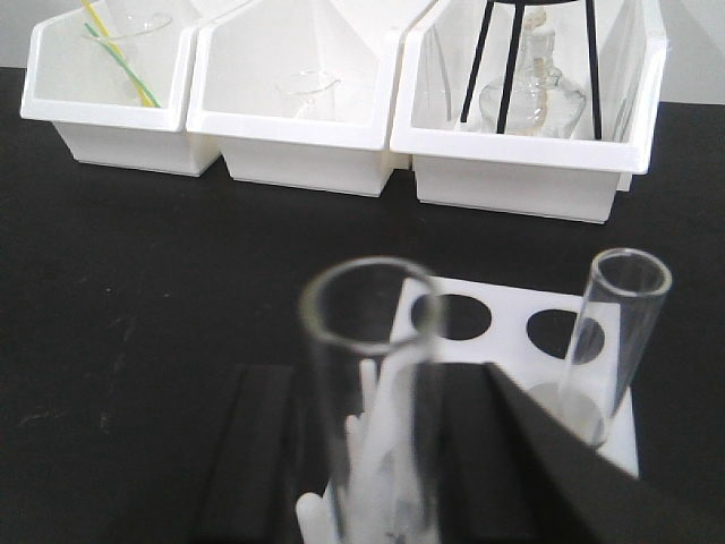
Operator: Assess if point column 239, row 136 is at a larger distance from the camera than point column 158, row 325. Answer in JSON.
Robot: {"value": true}
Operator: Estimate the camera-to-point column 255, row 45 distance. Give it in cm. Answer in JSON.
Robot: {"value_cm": 46.6}
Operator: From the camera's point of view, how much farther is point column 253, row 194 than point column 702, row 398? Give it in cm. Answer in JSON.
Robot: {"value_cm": 17.6}
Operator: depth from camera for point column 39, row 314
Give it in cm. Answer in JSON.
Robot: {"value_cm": 34.9}
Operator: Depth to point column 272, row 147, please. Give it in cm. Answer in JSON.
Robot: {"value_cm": 42.1}
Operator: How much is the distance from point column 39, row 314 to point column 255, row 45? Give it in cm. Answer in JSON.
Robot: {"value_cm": 26.4}
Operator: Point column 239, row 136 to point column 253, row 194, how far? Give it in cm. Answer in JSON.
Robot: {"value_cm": 5.5}
